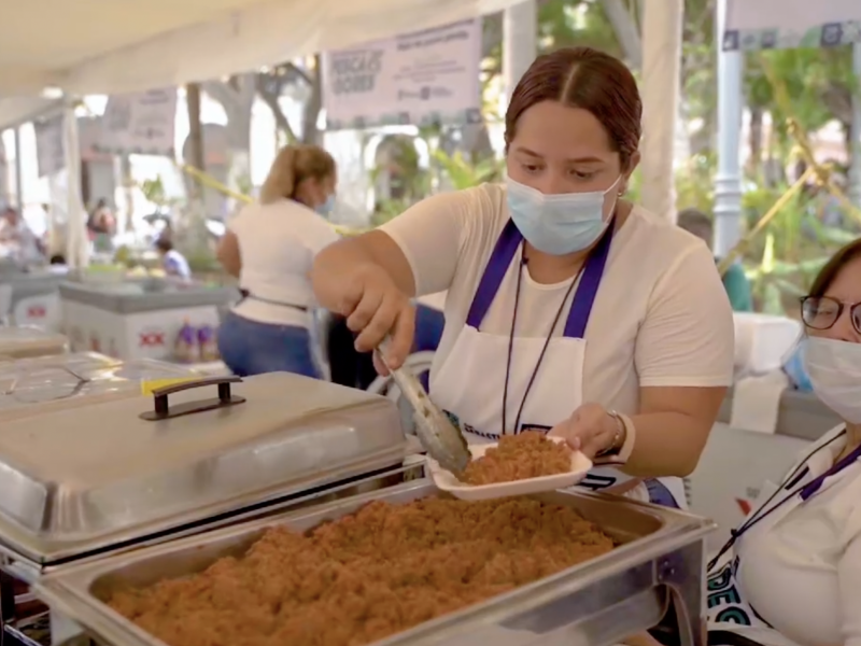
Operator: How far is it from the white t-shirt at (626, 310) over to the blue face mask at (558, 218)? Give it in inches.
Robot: Roughly 7.3 in.
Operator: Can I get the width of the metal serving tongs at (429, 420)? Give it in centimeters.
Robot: Roughly 4.5 cm.
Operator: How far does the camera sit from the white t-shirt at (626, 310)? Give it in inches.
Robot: Roughly 87.3 in.
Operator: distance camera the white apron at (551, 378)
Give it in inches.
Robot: Roughly 88.0 in.
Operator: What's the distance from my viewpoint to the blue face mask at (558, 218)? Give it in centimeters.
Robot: Roughly 217.4 cm.
